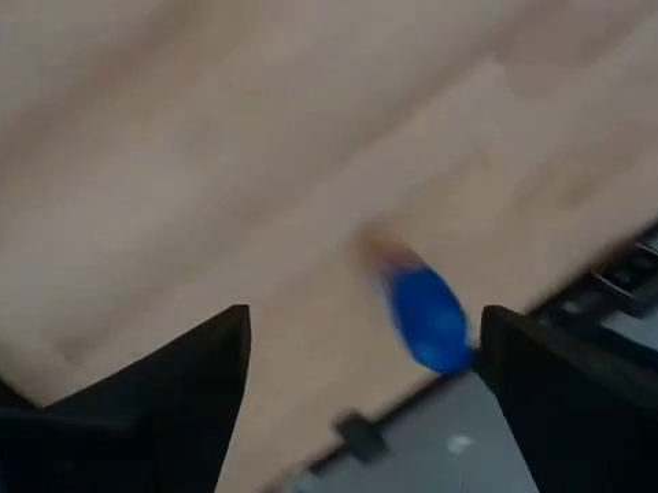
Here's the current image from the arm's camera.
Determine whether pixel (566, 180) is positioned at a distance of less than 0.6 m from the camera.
Yes.

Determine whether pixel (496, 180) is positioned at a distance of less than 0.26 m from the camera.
No.

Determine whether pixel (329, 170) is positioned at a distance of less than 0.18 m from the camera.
No.

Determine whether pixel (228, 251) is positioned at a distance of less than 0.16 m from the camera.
No.

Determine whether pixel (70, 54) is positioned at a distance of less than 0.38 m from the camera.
Yes.

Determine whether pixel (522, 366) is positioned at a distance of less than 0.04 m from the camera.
No.

